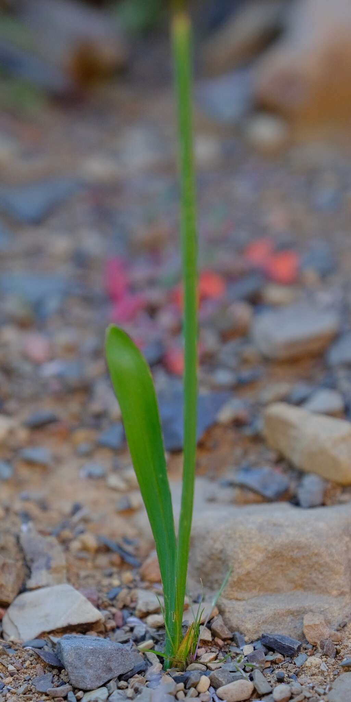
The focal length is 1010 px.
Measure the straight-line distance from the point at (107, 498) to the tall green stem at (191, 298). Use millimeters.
147 millimeters.
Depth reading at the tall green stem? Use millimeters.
274 millimeters.
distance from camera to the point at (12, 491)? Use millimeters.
394 millimeters.
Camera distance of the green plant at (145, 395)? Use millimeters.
285 millimeters.
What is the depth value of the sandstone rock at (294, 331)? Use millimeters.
468 millimeters.
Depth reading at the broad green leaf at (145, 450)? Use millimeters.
290 millimeters.
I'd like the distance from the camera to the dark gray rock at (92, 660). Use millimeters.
298 millimeters.
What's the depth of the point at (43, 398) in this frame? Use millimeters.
457 millimeters.
